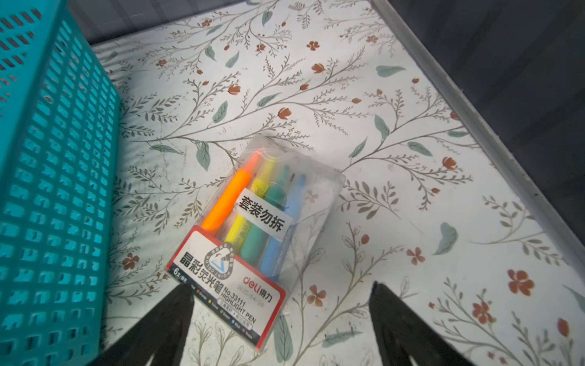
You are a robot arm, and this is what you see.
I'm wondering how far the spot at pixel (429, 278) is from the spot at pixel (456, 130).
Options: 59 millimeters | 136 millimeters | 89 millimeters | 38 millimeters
136 millimeters
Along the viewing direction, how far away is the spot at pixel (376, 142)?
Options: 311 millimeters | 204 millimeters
204 millimeters
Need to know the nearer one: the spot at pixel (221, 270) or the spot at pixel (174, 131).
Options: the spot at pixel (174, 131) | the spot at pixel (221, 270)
the spot at pixel (221, 270)
